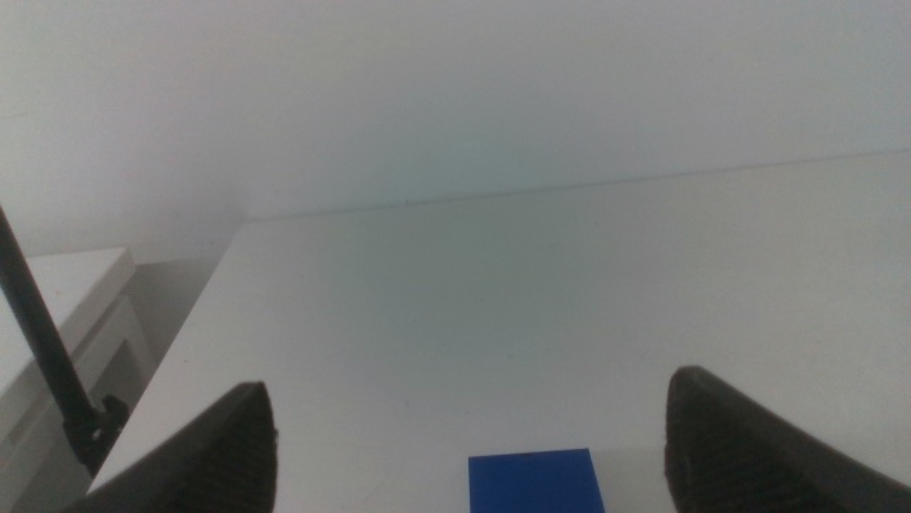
how much further does the gripper need to advance to be level with the blue cube at (537, 482)
Use millimetres.
Answer:
Projected onto the approach axis, the distance from the fingertips to the blue cube at (537, 482) comes to 107 millimeters.
Is the blue cube at (537, 482) on the left or right of the gripper as seen in the photo?
Answer:
The lateral correction needed for the blue cube at (537, 482) is to the right.
